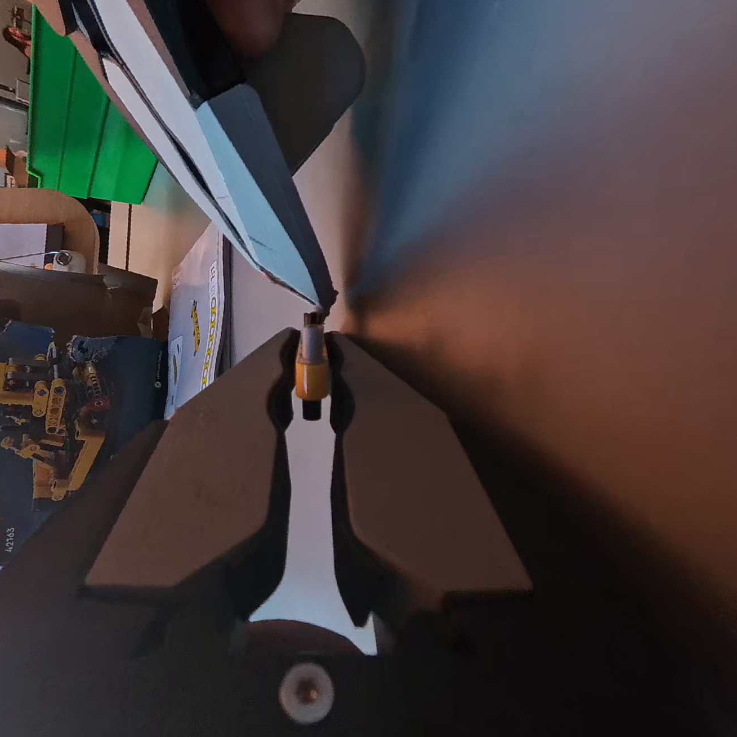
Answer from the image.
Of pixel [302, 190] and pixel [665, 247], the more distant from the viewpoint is pixel [302, 190].
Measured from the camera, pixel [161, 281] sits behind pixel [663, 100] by 27.4 cm.
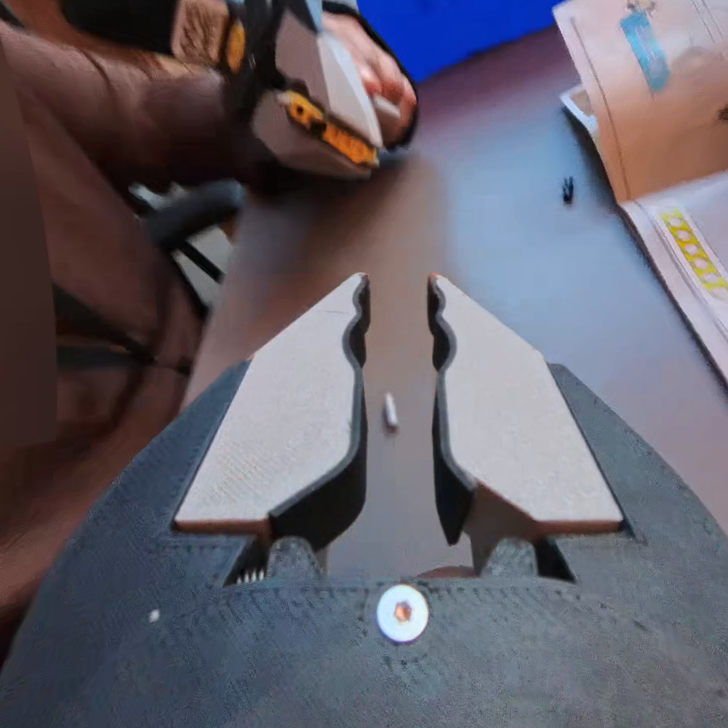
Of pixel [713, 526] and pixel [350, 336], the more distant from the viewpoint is pixel [350, 336].
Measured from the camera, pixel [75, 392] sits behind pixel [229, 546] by 24.0 cm.
